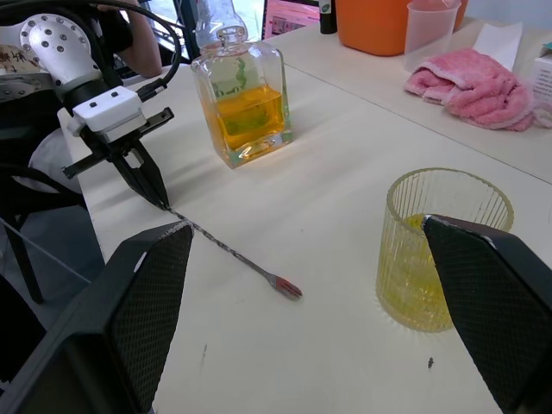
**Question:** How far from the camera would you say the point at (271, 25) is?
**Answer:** approx. 110.3 cm

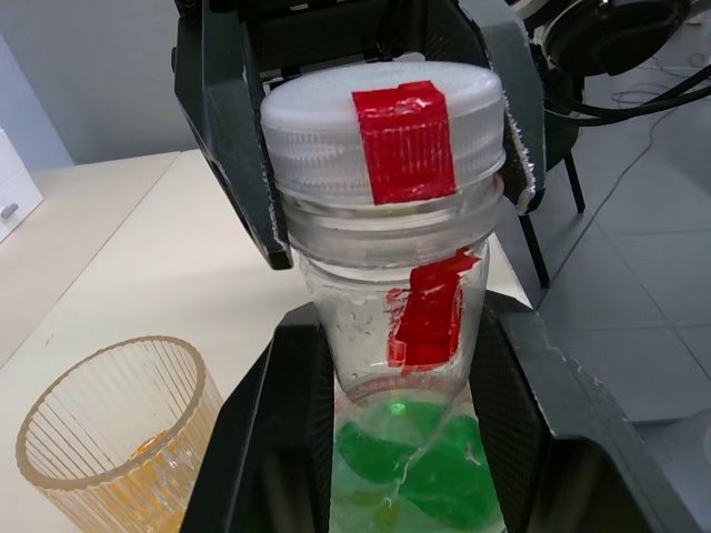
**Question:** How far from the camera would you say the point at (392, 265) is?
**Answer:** approx. 6.3 cm

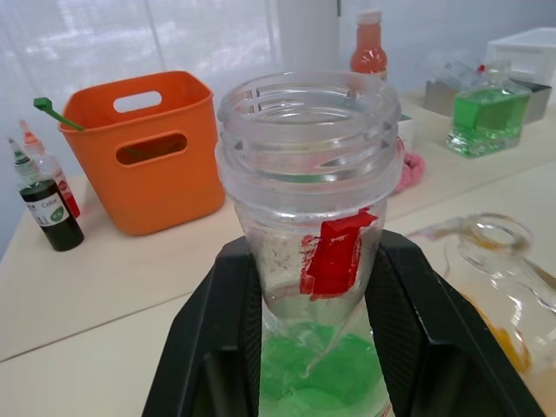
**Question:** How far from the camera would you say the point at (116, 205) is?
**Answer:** approx. 39.1 cm

